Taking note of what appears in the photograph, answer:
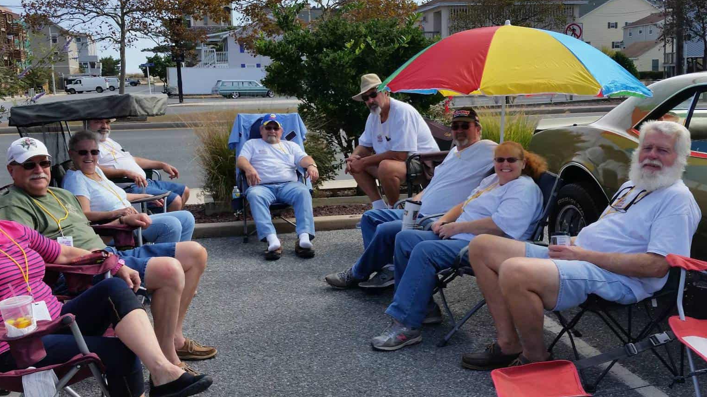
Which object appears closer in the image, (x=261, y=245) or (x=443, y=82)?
(x=443, y=82)

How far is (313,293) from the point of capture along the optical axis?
16.7 ft

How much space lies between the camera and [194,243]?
12.7ft

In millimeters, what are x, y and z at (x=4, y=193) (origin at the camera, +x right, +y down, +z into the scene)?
(-1839, -25, 3729)

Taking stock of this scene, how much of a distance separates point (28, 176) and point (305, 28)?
17.6 ft

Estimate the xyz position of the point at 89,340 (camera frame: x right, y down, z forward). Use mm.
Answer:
(-1043, 559, 2802)

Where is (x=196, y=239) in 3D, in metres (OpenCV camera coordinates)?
(-1.51, 0.39, 6.82)

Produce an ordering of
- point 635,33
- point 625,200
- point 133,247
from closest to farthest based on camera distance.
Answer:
point 625,200, point 133,247, point 635,33

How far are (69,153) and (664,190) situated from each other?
3.78 m

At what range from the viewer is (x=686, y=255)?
3229 mm

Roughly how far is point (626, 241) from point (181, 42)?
28.4 metres

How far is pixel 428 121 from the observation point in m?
8.23

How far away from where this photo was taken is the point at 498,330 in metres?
3.67

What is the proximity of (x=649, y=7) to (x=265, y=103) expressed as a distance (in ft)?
169

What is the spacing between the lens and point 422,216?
4885 millimetres

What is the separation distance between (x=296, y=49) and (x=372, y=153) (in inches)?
78.6

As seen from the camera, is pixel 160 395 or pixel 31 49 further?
pixel 31 49

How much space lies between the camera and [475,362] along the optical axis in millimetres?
3686

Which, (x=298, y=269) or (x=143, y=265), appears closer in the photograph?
(x=143, y=265)

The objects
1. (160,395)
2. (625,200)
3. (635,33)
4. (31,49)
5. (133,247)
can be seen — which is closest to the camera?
(160,395)

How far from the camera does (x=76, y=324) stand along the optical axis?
103 inches

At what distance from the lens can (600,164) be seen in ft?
15.6

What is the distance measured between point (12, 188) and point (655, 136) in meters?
3.31
